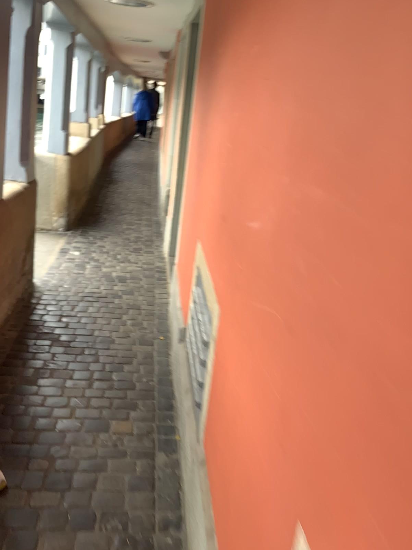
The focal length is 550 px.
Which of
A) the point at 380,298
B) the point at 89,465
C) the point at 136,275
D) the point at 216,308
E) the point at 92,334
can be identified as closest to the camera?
the point at 380,298

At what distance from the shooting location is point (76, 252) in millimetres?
4720

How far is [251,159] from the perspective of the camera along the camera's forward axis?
4.35 ft

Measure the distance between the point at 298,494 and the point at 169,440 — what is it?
1.56 meters

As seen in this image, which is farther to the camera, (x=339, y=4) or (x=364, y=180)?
(x=339, y=4)

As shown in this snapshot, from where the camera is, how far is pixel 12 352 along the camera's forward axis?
113 inches

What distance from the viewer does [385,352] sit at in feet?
1.76

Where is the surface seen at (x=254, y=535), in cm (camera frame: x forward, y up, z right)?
(99, -46, 9)

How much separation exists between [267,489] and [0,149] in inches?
82.5

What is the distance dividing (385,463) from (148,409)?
2.04 meters

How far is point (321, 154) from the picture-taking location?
79 cm

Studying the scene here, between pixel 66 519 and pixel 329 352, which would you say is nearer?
pixel 329 352

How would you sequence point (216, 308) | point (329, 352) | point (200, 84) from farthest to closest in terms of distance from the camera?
point (200, 84) → point (216, 308) → point (329, 352)

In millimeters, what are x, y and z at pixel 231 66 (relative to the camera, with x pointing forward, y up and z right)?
(1769, 672, 82)

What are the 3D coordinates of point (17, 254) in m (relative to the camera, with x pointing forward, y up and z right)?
(3.35, 0.12, -1.15)

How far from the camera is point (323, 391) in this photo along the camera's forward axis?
70 cm

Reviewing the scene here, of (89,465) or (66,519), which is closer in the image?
(66,519)

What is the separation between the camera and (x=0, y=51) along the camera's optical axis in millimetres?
2395

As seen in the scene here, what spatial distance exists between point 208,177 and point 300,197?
1.45 metres

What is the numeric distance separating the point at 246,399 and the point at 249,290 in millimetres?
234

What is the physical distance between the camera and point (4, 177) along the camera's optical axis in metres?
3.06

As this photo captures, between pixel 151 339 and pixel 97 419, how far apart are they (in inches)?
35.0

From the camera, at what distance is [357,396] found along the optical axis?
0.60 meters
